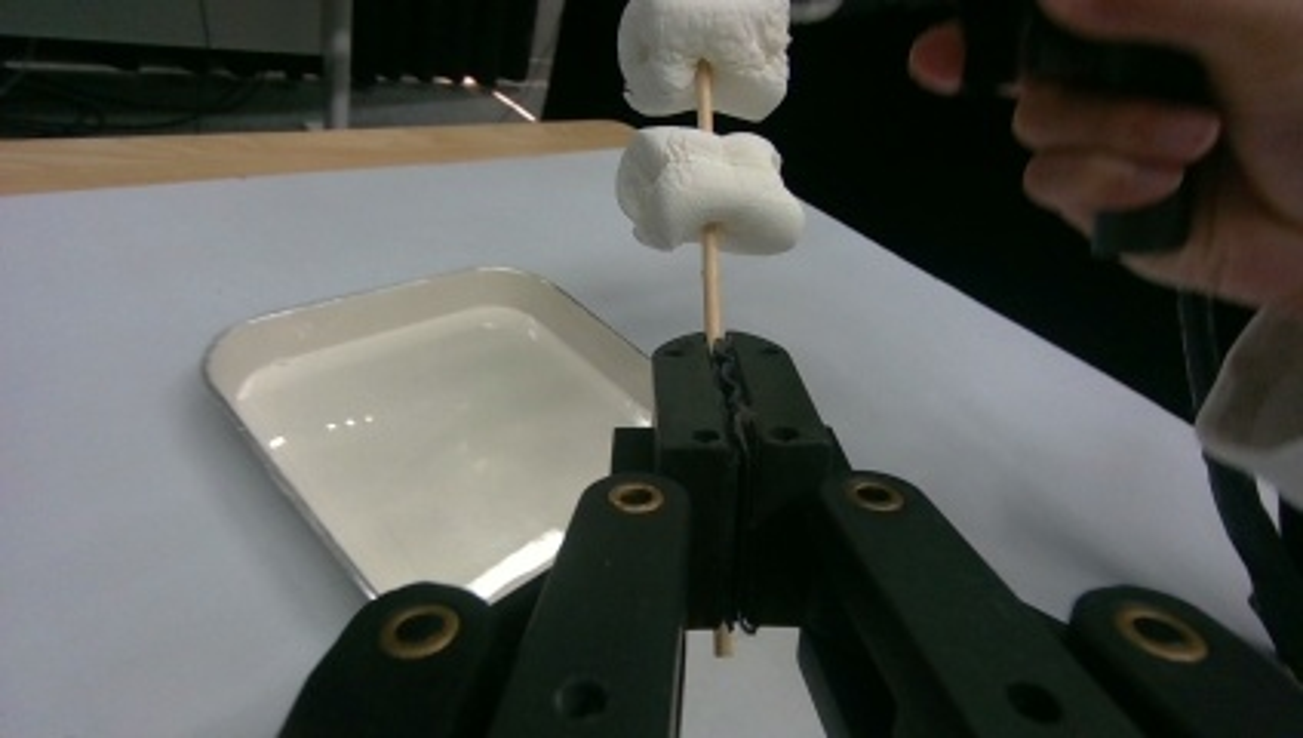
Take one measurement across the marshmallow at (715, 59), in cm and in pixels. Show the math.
Physical size: about 3.9 cm
Edge pixels: (619, 59), (785, 59)
Apparent size = 785 - 619 = 166 px
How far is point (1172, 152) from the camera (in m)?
0.182
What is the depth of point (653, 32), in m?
0.140
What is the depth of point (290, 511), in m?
0.206
